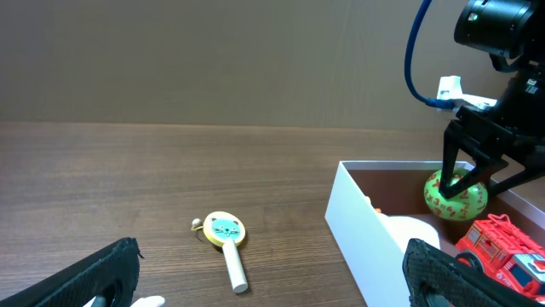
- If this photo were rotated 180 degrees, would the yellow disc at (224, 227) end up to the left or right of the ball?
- Right.
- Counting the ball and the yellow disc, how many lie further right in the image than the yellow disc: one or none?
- One.
